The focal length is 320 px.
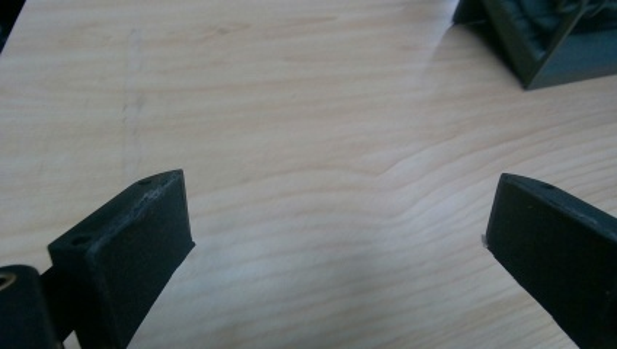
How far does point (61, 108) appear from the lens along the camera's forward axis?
0.179 meters

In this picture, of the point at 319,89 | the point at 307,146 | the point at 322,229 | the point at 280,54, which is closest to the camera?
the point at 322,229

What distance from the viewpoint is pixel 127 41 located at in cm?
22.3

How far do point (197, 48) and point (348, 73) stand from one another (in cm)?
10.8

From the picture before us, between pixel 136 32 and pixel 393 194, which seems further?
pixel 136 32

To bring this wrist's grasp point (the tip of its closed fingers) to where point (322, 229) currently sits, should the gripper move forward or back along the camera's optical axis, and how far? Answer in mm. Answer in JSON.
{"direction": "forward", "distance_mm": 31}

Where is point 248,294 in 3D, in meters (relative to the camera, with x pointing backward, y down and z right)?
(-0.124, 0.047, -0.024)

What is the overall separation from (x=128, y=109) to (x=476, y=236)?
0.198m

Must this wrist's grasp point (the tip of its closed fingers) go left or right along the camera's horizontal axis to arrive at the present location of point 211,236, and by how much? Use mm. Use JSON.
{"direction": "left", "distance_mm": 52}

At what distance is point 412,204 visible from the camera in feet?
0.509

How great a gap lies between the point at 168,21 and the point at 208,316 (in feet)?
0.737

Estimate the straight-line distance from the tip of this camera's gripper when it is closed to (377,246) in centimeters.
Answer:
4.2

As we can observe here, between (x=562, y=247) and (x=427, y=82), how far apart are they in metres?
0.170

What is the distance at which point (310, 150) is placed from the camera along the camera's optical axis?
0.564 ft

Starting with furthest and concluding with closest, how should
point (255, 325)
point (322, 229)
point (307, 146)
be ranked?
point (307, 146) → point (322, 229) → point (255, 325)

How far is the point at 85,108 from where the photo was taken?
180mm

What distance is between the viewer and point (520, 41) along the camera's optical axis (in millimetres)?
214

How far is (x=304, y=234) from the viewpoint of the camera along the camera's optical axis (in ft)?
0.464

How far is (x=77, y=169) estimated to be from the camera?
0.508 feet

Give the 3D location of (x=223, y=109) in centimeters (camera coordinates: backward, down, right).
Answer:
(-18.7, -3.8, -5.0)

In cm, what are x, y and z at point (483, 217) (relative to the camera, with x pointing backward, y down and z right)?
(-15.3, 2.1, 8.6)

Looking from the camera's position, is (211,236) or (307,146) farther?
(307,146)

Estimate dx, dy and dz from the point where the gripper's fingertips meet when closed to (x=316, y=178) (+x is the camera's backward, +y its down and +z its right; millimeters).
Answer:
(-48, -6, -6)

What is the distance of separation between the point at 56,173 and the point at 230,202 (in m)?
0.088

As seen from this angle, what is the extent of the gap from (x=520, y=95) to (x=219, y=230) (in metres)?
0.214

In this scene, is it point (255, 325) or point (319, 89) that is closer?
point (255, 325)

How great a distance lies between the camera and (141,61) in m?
0.209
